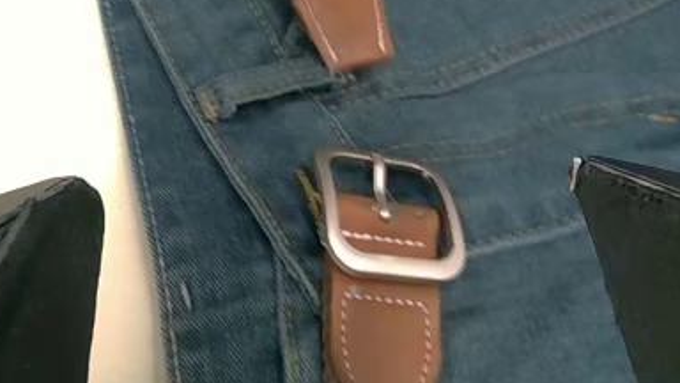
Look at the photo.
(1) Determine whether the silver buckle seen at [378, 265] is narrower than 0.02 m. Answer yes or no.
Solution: No
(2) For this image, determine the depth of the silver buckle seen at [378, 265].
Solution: 17.9 cm
